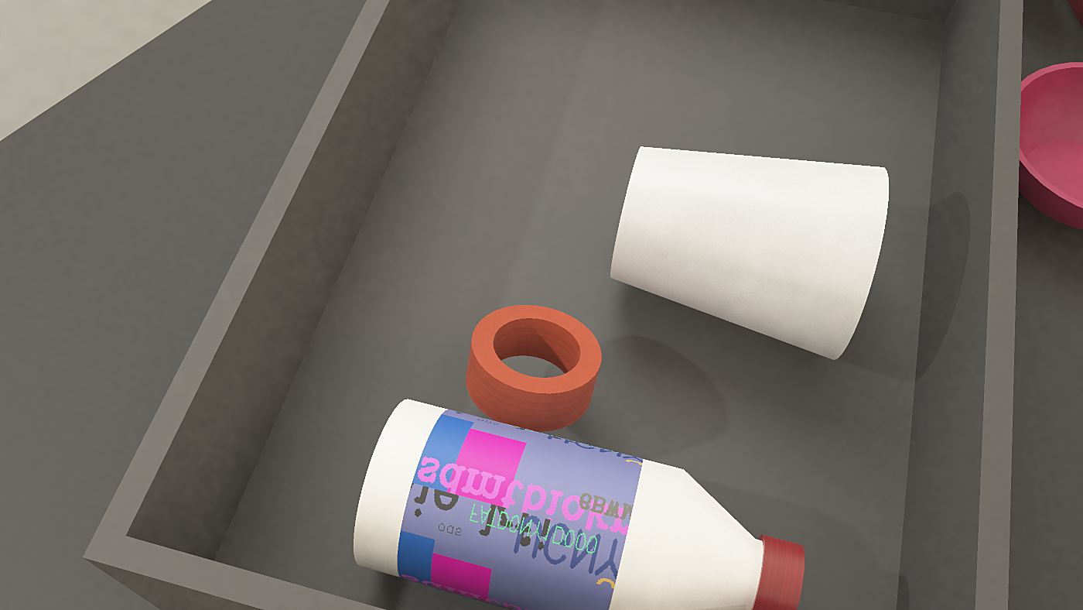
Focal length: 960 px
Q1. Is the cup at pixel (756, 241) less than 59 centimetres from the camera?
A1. Yes.

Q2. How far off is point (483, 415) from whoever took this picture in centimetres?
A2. 37.9

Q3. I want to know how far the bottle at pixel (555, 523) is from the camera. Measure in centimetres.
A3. 29.9

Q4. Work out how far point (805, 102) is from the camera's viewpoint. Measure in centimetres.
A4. 46.2

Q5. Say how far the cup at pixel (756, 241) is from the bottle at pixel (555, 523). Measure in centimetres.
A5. 12.5

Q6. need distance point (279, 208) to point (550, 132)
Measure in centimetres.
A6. 15.5

